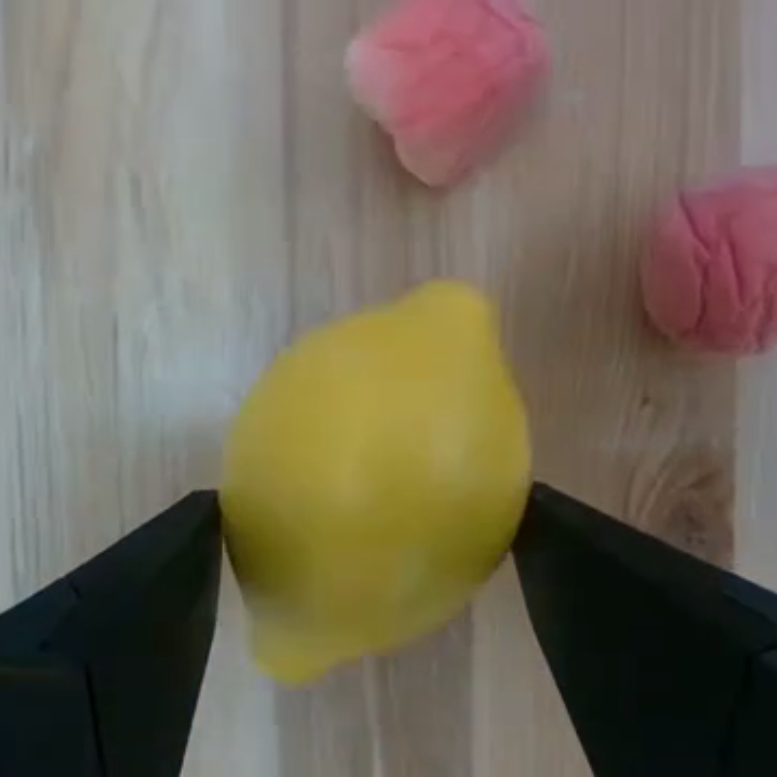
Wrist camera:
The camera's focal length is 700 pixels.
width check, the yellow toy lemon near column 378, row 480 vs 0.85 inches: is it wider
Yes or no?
Yes.
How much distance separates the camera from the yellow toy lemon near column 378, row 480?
~0.090 metres.
